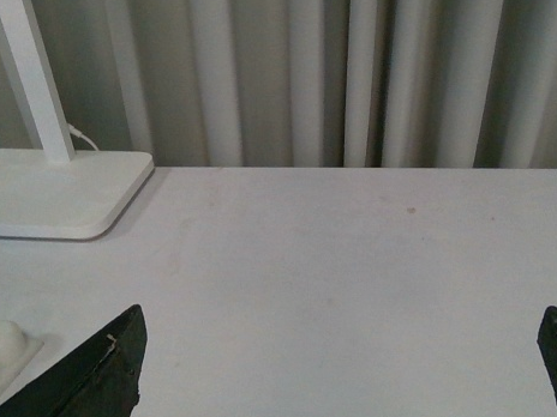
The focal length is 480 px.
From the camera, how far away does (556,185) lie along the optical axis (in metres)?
0.505

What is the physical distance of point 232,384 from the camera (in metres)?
0.301

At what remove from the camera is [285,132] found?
61.4 cm

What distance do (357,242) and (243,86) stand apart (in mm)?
264

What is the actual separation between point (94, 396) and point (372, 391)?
0.243 meters

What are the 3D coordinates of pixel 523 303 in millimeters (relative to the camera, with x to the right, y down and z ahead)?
(184, 71, 349)

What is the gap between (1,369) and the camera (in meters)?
0.304

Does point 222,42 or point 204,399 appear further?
point 222,42

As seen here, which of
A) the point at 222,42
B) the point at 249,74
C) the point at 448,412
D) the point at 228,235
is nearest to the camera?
the point at 448,412

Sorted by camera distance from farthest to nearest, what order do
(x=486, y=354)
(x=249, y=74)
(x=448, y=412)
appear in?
(x=249, y=74) → (x=486, y=354) → (x=448, y=412)

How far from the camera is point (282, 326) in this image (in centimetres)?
34.3

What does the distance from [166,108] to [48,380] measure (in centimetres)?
56.6

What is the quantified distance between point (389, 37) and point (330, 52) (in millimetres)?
67

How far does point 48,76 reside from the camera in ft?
1.665

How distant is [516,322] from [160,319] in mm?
258

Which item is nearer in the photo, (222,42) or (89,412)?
(89,412)

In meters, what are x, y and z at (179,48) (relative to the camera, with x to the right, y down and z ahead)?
(-0.117, -0.190, 0.570)

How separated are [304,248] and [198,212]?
0.126 meters

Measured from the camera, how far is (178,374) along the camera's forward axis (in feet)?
1.019

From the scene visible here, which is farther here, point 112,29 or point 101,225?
point 112,29

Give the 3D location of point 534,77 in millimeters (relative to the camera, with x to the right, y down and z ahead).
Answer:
(276, -142, 503)

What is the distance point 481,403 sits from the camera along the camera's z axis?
277 millimetres

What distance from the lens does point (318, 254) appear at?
1.368 ft
